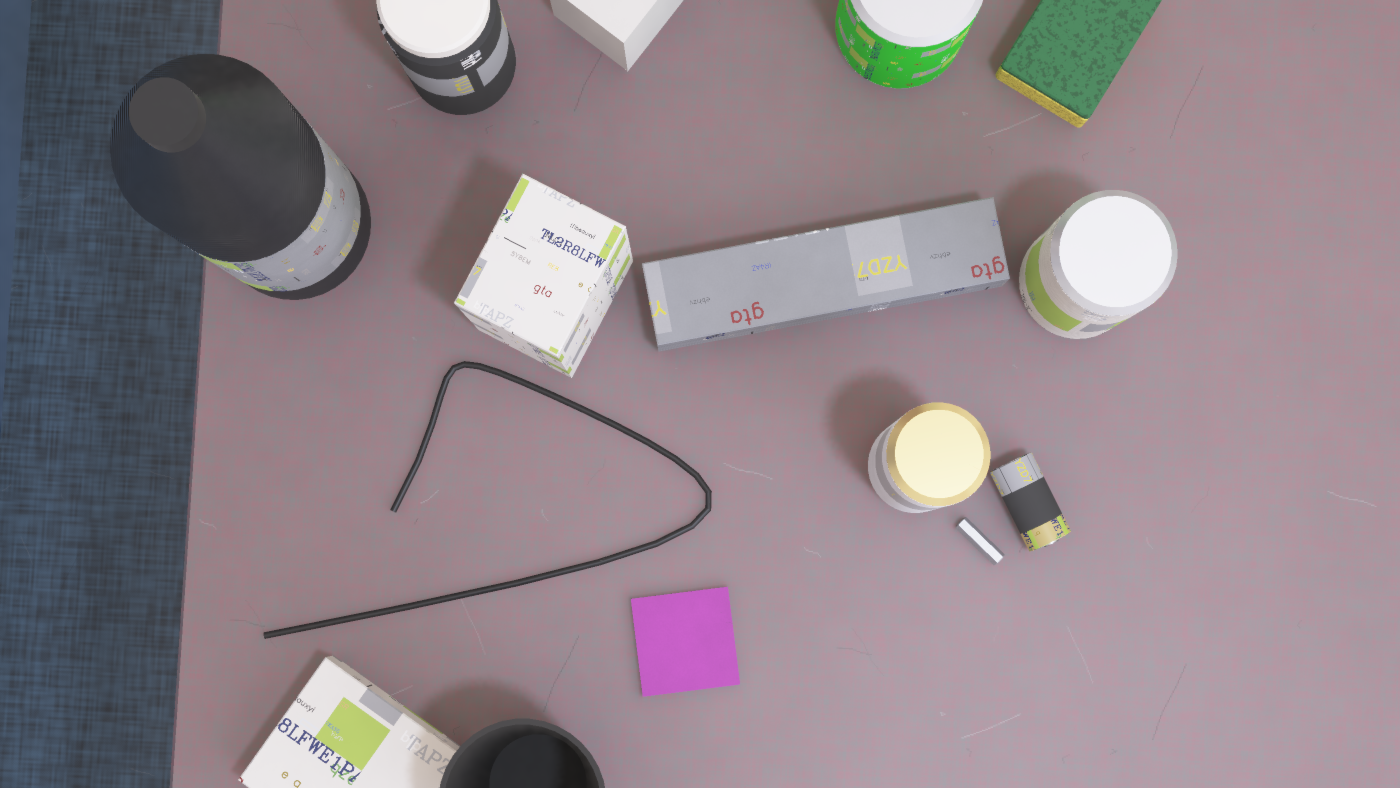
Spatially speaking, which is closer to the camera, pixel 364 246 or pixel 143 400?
pixel 364 246

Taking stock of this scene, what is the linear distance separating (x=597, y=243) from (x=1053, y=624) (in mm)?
345

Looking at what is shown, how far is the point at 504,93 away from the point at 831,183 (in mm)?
194

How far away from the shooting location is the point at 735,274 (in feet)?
4.043

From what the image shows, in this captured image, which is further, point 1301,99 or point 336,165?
point 1301,99

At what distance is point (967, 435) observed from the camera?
3.698ft

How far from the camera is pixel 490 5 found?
114.7 cm

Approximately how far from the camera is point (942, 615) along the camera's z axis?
1253mm

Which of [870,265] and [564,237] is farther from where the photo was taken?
[870,265]

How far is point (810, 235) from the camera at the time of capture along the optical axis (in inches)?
48.58

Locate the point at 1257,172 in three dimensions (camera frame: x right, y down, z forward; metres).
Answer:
(0.320, -0.127, 1.273)

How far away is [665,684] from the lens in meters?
1.246

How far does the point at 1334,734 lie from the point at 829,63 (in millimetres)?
476

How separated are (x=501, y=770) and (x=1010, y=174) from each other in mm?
445

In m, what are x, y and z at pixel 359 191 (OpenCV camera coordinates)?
(-0.191, -0.113, 1.242)

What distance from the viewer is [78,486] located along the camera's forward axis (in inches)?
74.97

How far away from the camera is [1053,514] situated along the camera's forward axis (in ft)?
4.047
